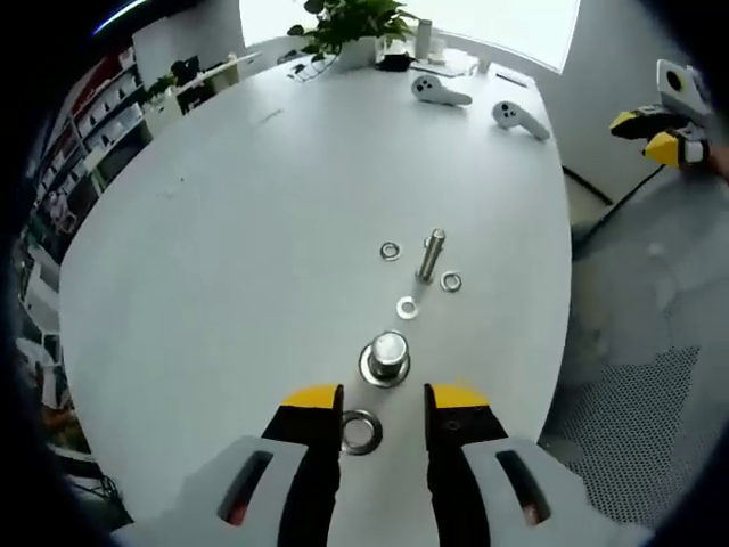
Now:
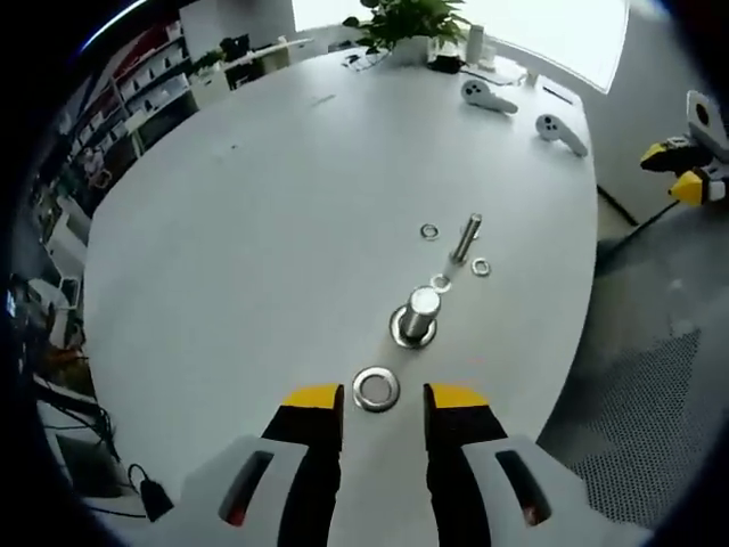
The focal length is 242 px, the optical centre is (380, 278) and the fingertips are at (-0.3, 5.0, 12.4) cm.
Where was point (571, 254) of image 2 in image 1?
[544, 248]
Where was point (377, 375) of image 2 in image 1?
[357, 418]
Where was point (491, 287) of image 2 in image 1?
[463, 301]
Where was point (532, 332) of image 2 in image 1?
[513, 342]
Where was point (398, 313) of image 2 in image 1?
[366, 351]
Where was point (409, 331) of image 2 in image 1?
[380, 371]
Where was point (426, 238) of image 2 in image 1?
[387, 259]
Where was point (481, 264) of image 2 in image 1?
[450, 278]
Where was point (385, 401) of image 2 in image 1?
[369, 442]
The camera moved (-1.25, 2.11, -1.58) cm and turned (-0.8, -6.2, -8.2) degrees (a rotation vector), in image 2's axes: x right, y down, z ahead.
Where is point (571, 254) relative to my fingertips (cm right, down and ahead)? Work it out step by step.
Match in image 1: (544, 248)
Lens distortion: too large to triangulate
Depth ≈ 22.8 cm
Right of the camera ≈ 23.4 cm
Down from the camera ≈ -2.9 cm
Offset = (right, down, depth) − fingertips = (23.4, -2.9, 22.8) − (-0.3, 5.0, 12.4) = (23.7, -7.9, 10.4) cm
Between the fingers? no
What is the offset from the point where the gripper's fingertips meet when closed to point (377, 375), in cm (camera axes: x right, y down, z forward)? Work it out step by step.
Match in image 1: (357, 418)
Lens distortion: too large to triangulate
Depth ≈ 17.8 cm
Right of the camera ≈ -0.3 cm
Down from the camera ≈ 7.6 cm
Offset = (right, down, depth) − fingertips = (-0.3, 7.6, 17.8) − (-0.3, 5.0, 12.4) = (0.0, 2.6, 5.4) cm
Between the fingers? no
